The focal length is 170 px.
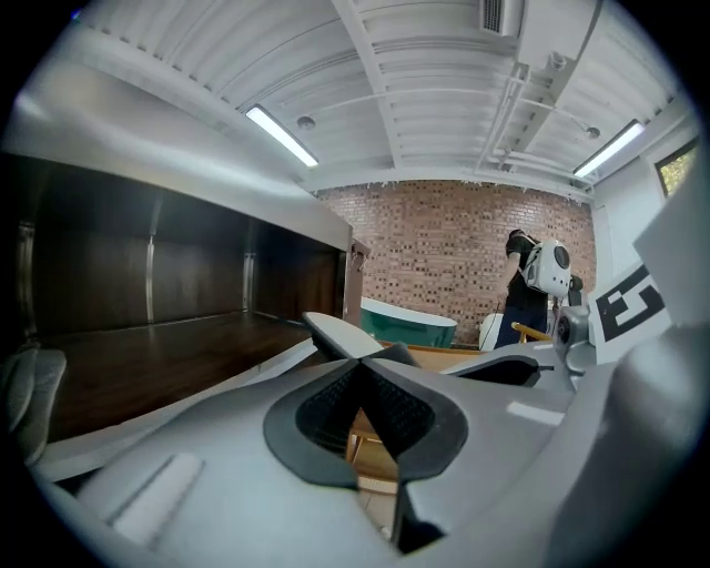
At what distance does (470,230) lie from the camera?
2.020 m

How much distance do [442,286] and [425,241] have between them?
67.9 cm

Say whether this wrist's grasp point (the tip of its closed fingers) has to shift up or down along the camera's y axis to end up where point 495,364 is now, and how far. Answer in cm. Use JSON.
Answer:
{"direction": "down", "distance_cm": 2.1}

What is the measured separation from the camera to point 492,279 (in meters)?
1.933

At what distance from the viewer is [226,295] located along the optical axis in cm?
52.8

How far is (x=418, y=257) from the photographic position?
2271mm

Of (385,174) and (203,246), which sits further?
(385,174)

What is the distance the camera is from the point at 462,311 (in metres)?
2.077

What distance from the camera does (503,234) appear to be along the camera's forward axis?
185.6 cm

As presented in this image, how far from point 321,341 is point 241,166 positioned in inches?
8.79

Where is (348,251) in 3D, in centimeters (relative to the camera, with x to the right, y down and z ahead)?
(-2.0, -8.0, 46.4)

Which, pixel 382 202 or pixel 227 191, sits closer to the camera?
pixel 227 191

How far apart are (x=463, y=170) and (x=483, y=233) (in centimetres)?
101.1

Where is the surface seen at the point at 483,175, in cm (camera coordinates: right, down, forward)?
(186.9, -153.2, 188.2)

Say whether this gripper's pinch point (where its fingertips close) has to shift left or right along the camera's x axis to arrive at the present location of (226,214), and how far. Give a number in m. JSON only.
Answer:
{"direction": "left", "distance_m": 0.164}

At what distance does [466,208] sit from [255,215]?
2.676 m

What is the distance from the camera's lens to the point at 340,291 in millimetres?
467

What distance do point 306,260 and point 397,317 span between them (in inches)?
53.57

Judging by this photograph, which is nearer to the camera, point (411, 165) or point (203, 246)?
point (203, 246)

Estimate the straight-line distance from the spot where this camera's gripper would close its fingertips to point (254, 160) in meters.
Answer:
0.240

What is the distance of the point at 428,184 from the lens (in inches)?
86.54

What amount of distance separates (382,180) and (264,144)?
6.294 feet

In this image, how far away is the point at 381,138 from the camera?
1.961 metres

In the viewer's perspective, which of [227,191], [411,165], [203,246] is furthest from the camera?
[411,165]

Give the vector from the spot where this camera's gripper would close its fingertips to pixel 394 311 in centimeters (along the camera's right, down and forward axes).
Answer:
(44.7, 32.2, 183.6)

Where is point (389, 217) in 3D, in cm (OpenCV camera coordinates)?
(50.7, -92.6, 240.0)

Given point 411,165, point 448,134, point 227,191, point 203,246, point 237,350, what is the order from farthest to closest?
point 411,165
point 448,134
point 203,246
point 237,350
point 227,191
